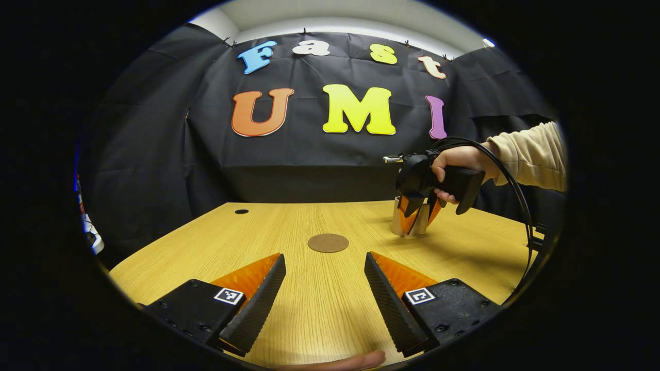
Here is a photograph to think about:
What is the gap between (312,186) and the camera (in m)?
0.687

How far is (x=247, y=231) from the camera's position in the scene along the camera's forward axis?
37.8cm

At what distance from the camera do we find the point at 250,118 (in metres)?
0.612

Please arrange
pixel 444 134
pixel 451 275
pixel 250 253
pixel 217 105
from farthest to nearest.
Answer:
pixel 444 134 → pixel 217 105 → pixel 250 253 → pixel 451 275

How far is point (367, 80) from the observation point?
66.1 cm

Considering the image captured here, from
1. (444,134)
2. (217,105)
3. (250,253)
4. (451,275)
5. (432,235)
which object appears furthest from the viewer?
(444,134)

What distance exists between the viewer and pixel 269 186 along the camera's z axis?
66.1 centimetres

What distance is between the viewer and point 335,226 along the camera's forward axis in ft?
1.439

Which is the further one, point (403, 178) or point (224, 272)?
point (403, 178)

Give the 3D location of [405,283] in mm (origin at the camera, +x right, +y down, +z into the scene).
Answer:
(54, 76, 89)

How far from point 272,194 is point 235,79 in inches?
28.50

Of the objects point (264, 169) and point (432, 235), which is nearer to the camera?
point (432, 235)

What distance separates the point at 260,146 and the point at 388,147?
22.29 inches

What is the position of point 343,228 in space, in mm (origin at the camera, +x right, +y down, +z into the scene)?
(40, 119, 424)

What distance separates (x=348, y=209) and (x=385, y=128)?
0.465 m

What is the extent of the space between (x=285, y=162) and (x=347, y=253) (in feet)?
1.614

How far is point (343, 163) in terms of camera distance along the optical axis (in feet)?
2.245

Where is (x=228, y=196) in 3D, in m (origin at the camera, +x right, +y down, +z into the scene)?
(-0.452, 0.039, 0.650)

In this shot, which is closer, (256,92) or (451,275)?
(451,275)

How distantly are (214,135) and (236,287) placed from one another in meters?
0.755

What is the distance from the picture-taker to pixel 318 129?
26.04 inches

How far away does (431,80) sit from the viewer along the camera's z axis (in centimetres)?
65.0

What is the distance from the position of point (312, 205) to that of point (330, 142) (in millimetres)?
306
